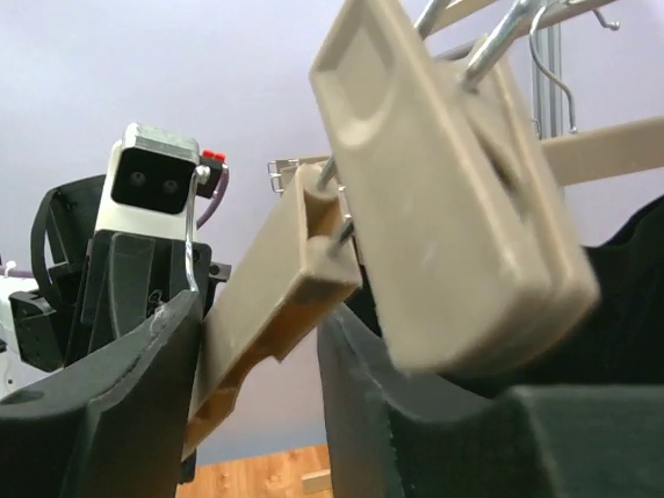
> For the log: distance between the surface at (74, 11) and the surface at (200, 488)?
29.0 inches.
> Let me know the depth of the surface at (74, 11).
26.5 inches.
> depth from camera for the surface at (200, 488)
29.8 inches.
